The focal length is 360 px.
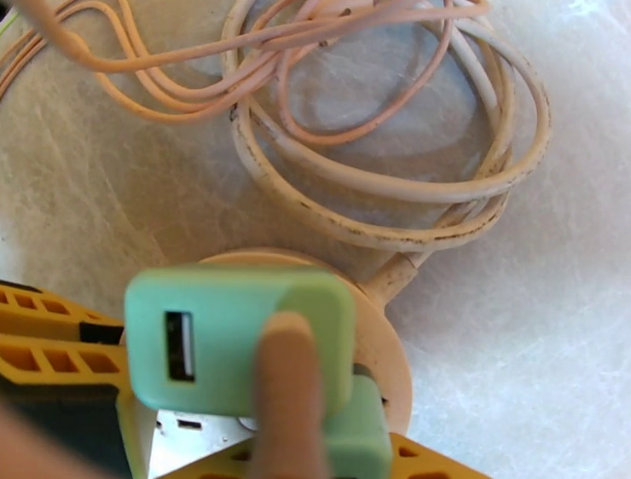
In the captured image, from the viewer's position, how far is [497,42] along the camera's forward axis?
123mm

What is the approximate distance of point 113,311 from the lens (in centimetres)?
12.4

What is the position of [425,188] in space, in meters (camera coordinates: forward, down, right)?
(0.116, -0.017, 0.037)

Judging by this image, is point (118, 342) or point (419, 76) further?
point (419, 76)

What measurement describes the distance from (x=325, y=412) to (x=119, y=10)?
0.174 meters

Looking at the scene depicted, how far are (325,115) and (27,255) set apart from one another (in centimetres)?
14.1

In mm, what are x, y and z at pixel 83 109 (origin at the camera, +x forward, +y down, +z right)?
(118, -56, -97)

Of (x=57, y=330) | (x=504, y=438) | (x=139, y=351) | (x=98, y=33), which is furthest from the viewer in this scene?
(x=504, y=438)

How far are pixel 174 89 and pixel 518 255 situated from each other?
0.159 m

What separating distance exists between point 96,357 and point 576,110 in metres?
0.231

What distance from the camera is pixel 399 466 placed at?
6.7 centimetres

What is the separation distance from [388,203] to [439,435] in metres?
0.108

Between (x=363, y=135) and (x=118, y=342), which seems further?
(x=363, y=135)

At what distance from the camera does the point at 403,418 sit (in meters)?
0.098

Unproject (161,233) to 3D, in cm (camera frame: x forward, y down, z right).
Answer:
(12.5, -0.3, -5.7)

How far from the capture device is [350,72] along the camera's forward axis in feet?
0.423

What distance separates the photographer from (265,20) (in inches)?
4.77

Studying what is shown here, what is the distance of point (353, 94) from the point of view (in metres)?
0.130

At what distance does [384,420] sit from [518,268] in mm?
110

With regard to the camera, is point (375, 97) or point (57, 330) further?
point (375, 97)

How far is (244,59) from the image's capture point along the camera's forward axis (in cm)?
11.8

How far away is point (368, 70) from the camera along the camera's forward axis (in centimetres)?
13.0

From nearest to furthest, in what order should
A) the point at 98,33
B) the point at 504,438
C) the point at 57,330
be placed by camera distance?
the point at 57,330, the point at 98,33, the point at 504,438
